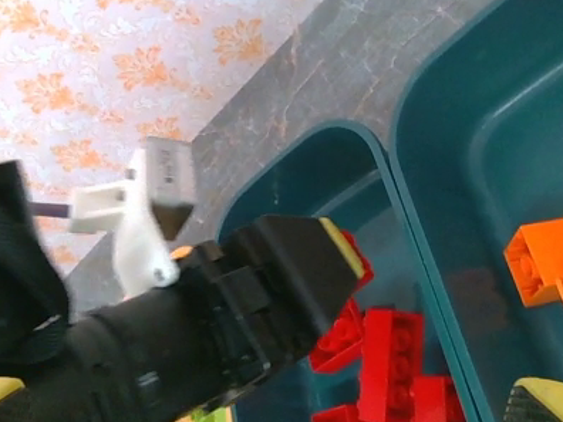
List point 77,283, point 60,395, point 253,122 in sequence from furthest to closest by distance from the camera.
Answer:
point 77,283
point 253,122
point 60,395

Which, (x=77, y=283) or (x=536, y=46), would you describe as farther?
(x=77, y=283)

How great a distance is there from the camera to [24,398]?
0.091 metres

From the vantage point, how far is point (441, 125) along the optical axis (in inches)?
12.66

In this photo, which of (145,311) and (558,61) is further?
(558,61)

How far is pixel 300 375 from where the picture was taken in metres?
0.398

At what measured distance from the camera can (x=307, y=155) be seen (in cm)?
37.4

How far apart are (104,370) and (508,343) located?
18.8cm

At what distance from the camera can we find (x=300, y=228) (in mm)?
258

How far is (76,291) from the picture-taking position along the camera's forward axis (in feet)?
2.504

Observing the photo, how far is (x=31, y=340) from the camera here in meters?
0.187

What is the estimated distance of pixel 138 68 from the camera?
0.514 m

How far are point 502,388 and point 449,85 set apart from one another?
15.9cm

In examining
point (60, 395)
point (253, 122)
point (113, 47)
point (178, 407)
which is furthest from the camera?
point (253, 122)

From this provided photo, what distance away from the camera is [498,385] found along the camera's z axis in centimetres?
24.9

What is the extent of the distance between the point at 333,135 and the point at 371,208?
0.066 m

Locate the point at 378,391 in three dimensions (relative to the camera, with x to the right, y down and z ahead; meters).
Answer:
(0.054, 0.101, 0.315)

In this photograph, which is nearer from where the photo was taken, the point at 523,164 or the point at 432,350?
the point at 523,164

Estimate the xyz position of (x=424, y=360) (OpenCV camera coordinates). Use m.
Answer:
(0.085, 0.088, 0.334)

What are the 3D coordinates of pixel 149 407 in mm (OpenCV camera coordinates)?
(-49, 73, 208)

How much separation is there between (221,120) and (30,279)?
40.7cm

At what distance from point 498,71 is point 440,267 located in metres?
0.119

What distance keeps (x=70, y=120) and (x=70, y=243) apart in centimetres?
23.8
